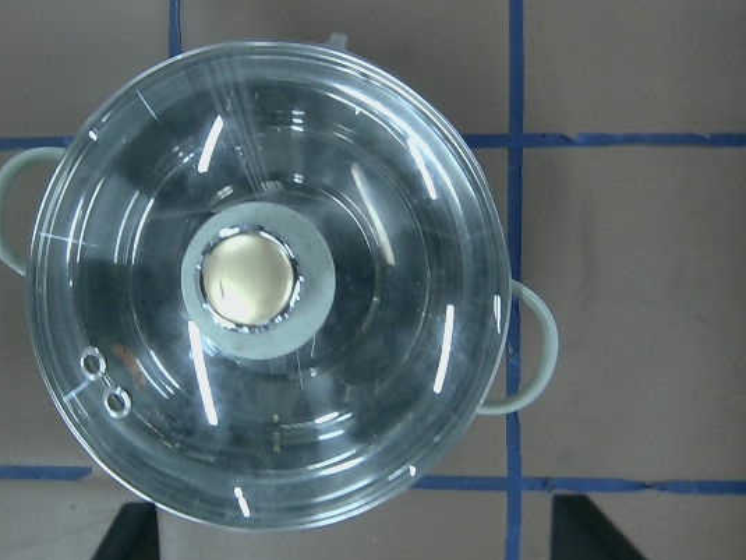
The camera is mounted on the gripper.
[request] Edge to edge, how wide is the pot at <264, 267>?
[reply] About 24.1 centimetres.
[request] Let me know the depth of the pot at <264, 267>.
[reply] About 26.0 centimetres.
